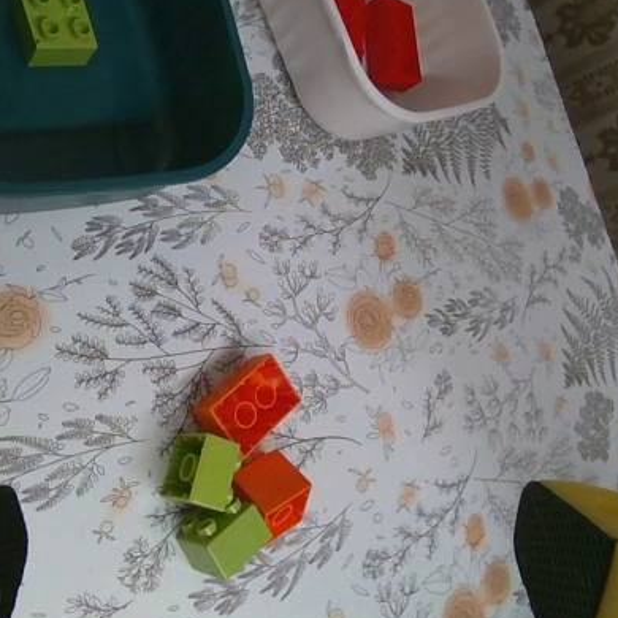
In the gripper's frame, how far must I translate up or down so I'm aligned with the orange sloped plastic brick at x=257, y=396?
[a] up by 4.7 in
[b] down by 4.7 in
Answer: [b]
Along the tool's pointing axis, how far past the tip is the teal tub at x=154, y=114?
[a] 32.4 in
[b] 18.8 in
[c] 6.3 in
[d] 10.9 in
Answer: [d]
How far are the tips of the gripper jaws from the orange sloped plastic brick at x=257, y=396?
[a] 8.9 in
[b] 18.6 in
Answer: [a]
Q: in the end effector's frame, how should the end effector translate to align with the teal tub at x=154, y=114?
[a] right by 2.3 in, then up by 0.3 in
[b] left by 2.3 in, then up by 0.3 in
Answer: [b]
